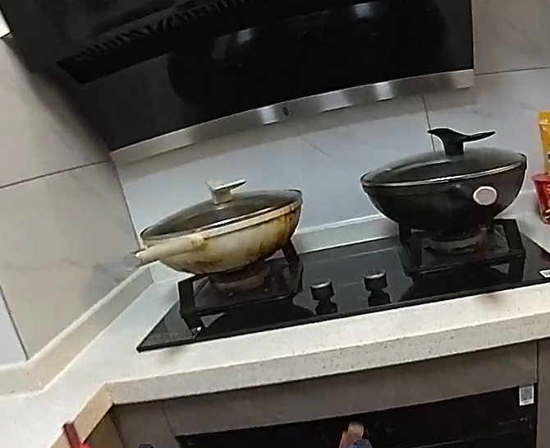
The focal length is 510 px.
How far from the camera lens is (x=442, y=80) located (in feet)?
3.62

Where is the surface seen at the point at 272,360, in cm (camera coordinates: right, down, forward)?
(-0.2, 19.3, 70.5)

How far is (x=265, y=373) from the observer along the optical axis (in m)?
0.71

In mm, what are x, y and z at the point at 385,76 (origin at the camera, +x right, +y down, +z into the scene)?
(246, -341, 1103)

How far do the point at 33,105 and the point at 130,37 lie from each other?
0.812 ft

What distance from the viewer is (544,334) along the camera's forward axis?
64.2cm

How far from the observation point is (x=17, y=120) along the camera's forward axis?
2.976 ft

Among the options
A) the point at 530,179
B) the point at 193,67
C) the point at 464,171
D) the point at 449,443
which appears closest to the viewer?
the point at 449,443

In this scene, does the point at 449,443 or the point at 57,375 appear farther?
the point at 57,375

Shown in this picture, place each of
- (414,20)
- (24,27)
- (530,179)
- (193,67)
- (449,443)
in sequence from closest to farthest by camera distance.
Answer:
(449,443), (24,27), (414,20), (193,67), (530,179)

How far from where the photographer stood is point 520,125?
1.14 m

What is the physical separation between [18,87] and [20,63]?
6.7cm

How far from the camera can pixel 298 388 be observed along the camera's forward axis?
28.28 inches

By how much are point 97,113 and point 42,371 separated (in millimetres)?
623

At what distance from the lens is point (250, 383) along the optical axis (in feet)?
2.35

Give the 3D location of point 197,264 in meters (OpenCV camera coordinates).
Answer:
(-0.137, 0.070, 0.894)

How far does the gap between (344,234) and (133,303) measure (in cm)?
53.5

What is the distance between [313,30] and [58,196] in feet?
2.08

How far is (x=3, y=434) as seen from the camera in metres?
0.64

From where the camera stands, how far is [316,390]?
71.5 cm

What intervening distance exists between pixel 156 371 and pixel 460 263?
55.3 cm

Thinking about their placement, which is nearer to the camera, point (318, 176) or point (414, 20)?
point (414, 20)

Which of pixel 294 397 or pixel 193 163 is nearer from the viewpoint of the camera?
pixel 294 397
